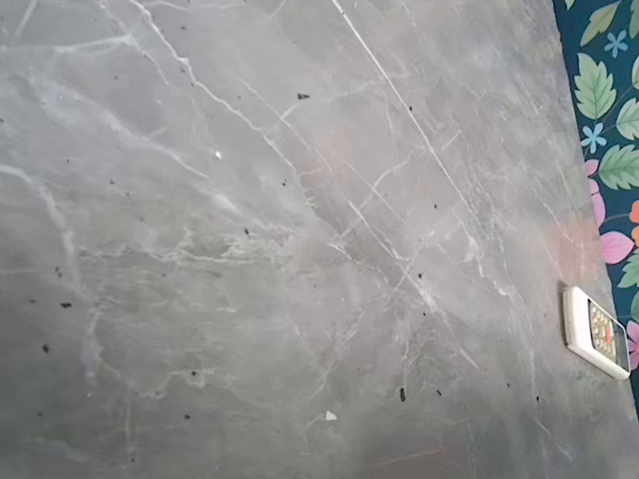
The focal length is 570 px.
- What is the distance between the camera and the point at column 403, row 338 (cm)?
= 29.9
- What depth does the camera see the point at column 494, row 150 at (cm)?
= 44.1
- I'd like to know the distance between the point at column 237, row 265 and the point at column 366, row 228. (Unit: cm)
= 8.4
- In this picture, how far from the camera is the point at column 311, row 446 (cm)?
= 23.7
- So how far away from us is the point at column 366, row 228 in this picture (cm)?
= 30.5
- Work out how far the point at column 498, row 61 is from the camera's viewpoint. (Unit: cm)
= 49.4
